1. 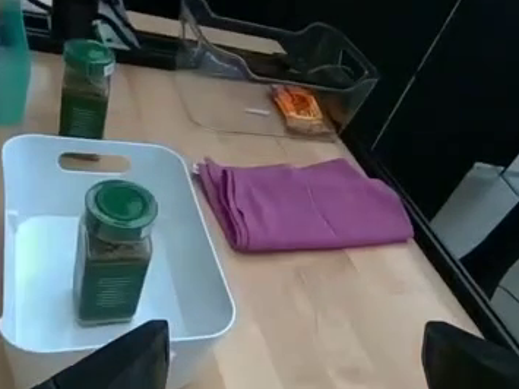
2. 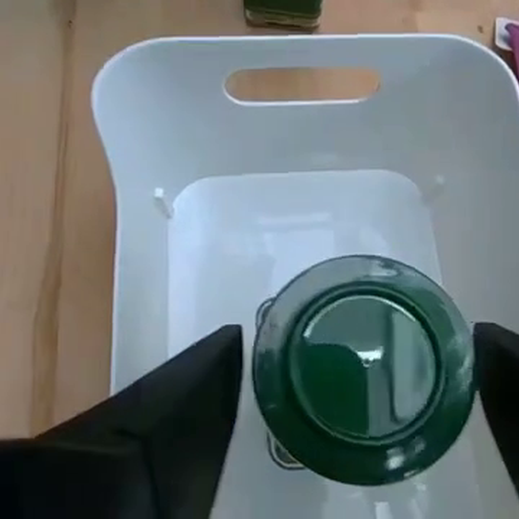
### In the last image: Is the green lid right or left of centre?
right

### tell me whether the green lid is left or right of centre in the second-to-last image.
left

